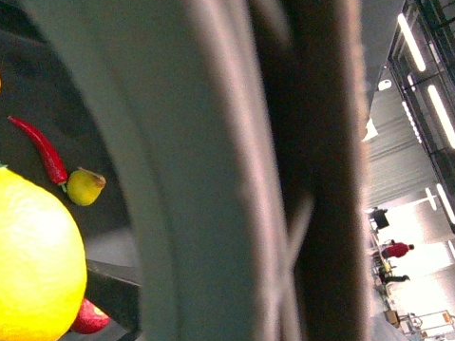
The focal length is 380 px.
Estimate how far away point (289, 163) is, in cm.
7.4
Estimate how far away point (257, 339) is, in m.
0.07
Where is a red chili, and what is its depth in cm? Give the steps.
Location: (56, 171)
Endpoints: (21, 120), (66, 184)
Size in the image = sqrt((66 - 21)^2 + (184 - 120)^2) = 78 px
Physical size: about 14.0 cm
Depth = focal length * physical size / size in the image = 380 * 14.0 / 78 = 68.2 cm
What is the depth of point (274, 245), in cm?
6.4
